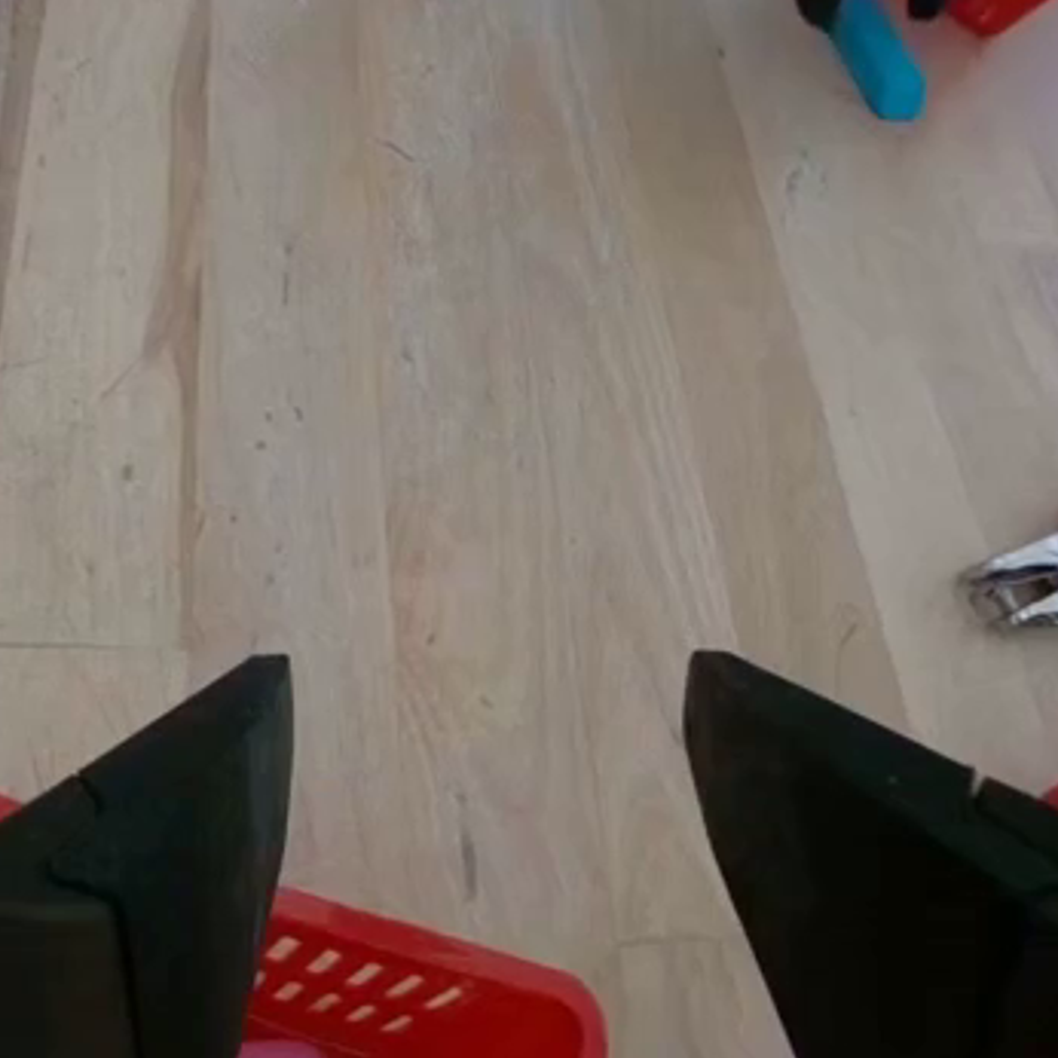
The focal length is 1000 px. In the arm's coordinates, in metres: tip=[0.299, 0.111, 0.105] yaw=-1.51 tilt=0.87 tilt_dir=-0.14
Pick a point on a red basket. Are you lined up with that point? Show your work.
Red basket: at (377, 989)
Spot straight below the gripper: (320, 854)
Error right in the image ≈ 0.004 m
Error up in the image ≈ -0.026 m
Image right, in the arm's axes = (cos(yaw), sin(yaw)) = (cos(-1.51), sin(-1.51)) = (0.061, -0.998)
Image up, in the arm's axes = (-sin(yaw), cos(yaw)) = (0.998, 0.061)
Move = error right × image right + error up × image up = 0.004 × (0.061, -0.998) + (-0.026) × (0.998, 0.061) = (-0.026, -0.006) m
Goal = tip + move = (0.299, 0.111) + (-0.026, -0.006) = (0.273, 0.105) m
Distance to move = √((-0.026)² + (-0.006)²) = 0.027 m
Lined up (within 0.02 m)? 0.027 ≥ 0.02, so no
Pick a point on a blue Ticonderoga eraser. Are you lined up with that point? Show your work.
Blue Ticonderoga eraser: at (888, 74)
Spot straight below the gripper: (320, 854)
Error right in the image ≈ 0.206 m
Error up in the image ≈ 0.290 m
Image right, in the arm's axes = (cos(yaw), sin(yaw)) = (cos(-1.51), sin(-1.51)) = (0.061, -0.998)
Image up, in the arm's axes = (-sin(yaw), cos(yaw)) = (0.998, 0.061)
Move = error right × image right + error up × image up = 0.206 × (0.061, -0.998) + 0.290 × (0.998, 0.061) = (0.302, -0.188) m
Goal = tip + move = (0.299, 0.111) + (0.302, -0.188) = (0.601, -0.077) m
Distance to move = √(0.302² + (-0.188)²) = 0.356 m
Lined up (within 0.02 m)? 0.356 ≥ 0.02, so no
